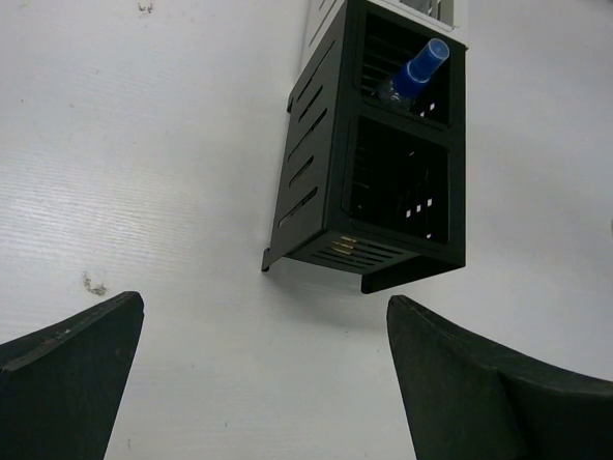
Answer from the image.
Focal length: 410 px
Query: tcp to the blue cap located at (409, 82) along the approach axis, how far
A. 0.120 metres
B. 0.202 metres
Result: B. 0.202 metres
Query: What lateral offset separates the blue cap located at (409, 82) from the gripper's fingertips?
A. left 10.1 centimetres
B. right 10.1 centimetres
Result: B. right 10.1 centimetres
